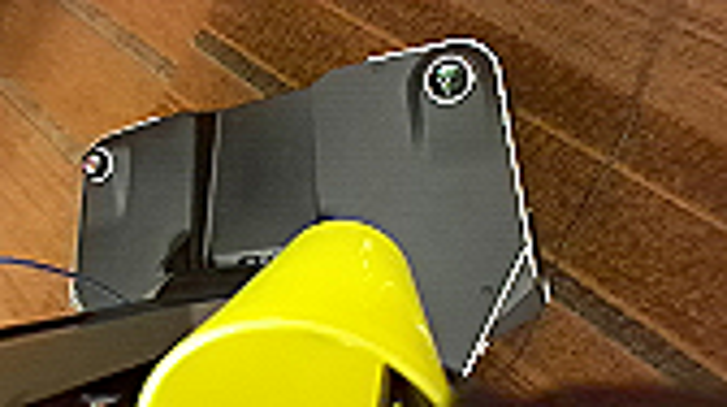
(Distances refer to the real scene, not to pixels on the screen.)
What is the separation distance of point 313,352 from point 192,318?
0.681 feet

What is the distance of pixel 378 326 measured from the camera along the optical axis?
0.10 meters

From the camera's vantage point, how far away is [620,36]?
63.2 cm

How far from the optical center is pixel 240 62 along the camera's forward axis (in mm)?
861

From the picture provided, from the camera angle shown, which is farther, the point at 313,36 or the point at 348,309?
the point at 313,36

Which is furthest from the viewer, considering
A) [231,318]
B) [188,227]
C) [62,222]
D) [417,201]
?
[62,222]

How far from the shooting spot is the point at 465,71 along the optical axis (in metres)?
0.43

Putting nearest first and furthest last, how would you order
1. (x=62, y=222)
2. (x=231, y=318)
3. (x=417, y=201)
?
(x=231, y=318) < (x=417, y=201) < (x=62, y=222)

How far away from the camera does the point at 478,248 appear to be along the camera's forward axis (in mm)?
402

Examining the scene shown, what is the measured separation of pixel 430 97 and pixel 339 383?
369mm

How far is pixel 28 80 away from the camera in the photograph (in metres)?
1.09

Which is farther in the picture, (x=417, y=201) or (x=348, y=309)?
(x=417, y=201)

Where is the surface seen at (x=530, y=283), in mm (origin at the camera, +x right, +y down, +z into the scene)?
(166, 79, 386)

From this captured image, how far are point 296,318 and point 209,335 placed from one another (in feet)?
0.07

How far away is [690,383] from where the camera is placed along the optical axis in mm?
566

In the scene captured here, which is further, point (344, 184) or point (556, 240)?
point (556, 240)

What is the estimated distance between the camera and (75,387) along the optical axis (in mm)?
198

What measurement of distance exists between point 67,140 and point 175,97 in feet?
1.20

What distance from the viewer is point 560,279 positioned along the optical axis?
0.63 m

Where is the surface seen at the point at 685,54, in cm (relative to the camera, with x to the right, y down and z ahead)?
(49.9, -23.1, 60.1)

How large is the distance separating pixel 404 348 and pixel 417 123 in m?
0.38

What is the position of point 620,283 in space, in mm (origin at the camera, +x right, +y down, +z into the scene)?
(399, 124, 602)

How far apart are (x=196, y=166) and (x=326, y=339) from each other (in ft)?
1.66
